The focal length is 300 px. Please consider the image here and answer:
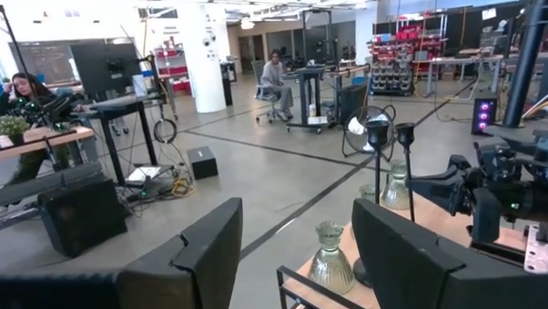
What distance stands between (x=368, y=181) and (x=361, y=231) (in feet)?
9.724

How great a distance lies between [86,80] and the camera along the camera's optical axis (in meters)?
2.832

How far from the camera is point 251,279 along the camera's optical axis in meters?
1.870

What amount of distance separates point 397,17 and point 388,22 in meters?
0.170

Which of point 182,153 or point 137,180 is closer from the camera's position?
point 137,180

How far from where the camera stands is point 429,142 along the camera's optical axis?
3.650 meters

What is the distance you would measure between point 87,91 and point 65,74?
1811mm

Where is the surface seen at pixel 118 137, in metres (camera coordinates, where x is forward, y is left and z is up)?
(4.734, 2.512, 0.278)

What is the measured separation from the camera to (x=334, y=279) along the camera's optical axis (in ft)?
1.383

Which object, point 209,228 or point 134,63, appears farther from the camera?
point 134,63

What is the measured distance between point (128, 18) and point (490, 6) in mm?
5945

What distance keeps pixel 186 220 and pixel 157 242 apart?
0.334m

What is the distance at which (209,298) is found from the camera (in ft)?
0.225

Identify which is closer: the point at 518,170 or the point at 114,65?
the point at 518,170

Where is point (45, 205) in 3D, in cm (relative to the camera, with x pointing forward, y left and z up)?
(207.7, 164.2, -36.6)

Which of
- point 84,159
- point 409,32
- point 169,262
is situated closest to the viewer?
point 169,262

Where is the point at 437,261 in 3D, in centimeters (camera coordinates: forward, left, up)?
(6.2, -3.4, -2.2)

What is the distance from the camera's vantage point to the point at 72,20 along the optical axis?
13.820 ft

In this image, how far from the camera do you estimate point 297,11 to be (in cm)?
539.4

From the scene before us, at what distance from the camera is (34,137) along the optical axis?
220.8cm

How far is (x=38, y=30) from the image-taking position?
12.844 feet

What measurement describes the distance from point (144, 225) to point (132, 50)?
6.416 ft

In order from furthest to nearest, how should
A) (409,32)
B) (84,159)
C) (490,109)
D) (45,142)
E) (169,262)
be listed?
(409,32) > (490,109) > (84,159) > (45,142) > (169,262)
